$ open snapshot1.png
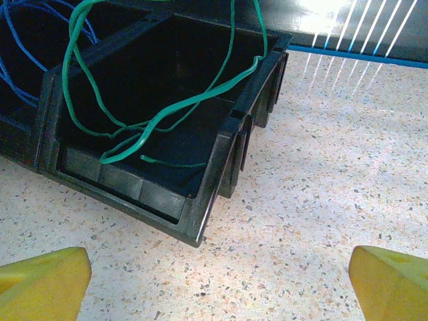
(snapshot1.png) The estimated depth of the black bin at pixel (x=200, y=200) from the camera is 5.6 inches.
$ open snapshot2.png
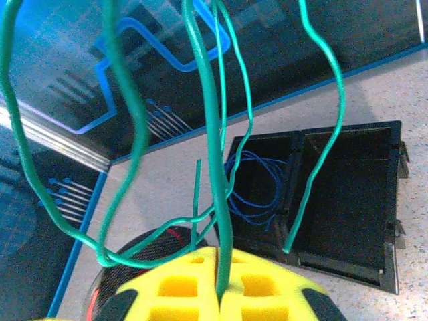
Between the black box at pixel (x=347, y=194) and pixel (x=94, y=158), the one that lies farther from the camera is pixel (x=94, y=158).
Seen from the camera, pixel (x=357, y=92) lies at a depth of 17.1 inches.
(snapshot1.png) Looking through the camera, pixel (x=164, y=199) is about 6.0 inches away.
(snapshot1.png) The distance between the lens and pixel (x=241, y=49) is 9.3 inches.
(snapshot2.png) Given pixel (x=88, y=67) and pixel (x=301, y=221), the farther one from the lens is pixel (x=88, y=67).
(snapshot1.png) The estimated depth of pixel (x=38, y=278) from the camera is 2.7 inches.
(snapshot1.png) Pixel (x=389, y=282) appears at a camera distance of 2.9 inches.
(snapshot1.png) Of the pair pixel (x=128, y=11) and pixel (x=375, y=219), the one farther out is pixel (x=128, y=11).
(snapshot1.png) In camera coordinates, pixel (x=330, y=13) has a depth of 14.6 inches.
